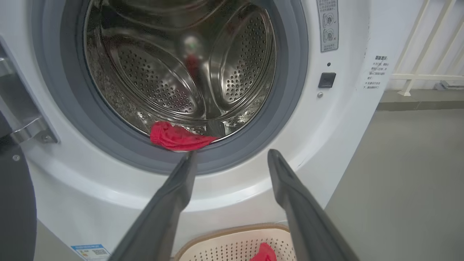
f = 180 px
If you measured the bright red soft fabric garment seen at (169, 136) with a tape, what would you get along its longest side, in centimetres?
about 9.9 centimetres

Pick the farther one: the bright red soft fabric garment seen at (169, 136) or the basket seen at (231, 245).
the basket

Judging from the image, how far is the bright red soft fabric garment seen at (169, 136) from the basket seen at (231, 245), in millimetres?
about 287 millimetres

